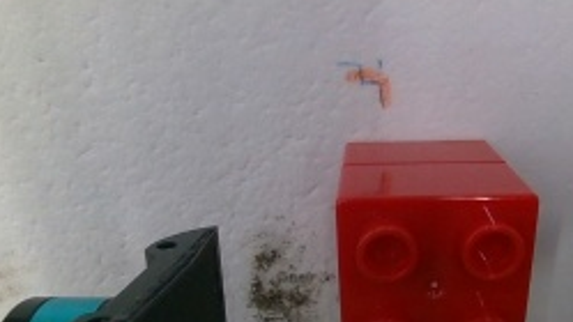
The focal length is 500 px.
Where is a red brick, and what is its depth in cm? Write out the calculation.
Position in the image: (433, 267)
Opposite edges: (339, 253), (532, 253)
Apparent size = 532 - 339 = 193 px
Actual size ≈ 2.9 cm
Distance from the camera = focal length · actual size / apparent size = 500 · 2.9 / 193 = 7.5 cm
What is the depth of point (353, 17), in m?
0.102
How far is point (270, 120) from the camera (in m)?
0.110
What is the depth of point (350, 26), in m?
0.103
